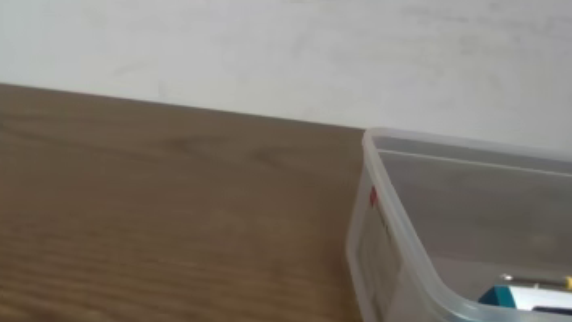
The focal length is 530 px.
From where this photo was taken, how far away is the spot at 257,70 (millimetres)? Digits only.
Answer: 606
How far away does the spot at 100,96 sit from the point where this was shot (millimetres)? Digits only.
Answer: 597
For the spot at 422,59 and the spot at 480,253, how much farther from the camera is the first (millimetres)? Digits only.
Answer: 174
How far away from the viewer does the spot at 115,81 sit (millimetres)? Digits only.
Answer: 592
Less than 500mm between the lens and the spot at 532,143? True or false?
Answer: False
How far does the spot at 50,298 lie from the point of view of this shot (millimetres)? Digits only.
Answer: 312
